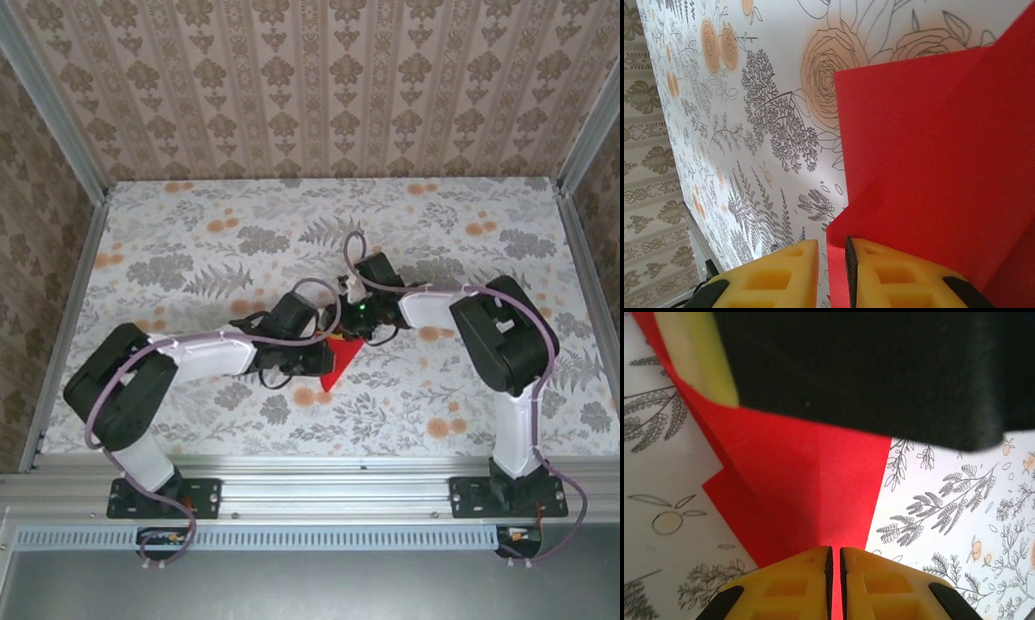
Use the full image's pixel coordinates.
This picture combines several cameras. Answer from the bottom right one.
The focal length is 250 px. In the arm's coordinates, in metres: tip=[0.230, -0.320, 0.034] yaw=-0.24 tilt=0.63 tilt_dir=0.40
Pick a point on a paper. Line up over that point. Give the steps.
Paper: pixel (810, 485)
Spot straight below the gripper: (815, 542)
Gap right in the picture ≈ -0.002 m
Gap up in the picture ≈ 0.025 m
Picture right, in the arm's axes = (cos(yaw), sin(yaw)) = (cos(-0.24), sin(-0.24)) = (0.971, -0.238)
Picture up, in the arm's axes = (-sin(yaw), cos(yaw)) = (0.238, 0.971)
Move = gap right · picture right + gap up · picture up = -0.002 · (0.971, -0.238) + 0.025 · (0.238, 0.971) = (0.004, 0.025) m
Target = tip + move = (0.230, -0.320) + (0.004, 0.025) = (0.234, -0.295) m
Length of the move = √(0.004² + 0.025²) = 0.025 m
Lined up before moving (within 0.02 m)? 0.025 ≥ 0.02, so no
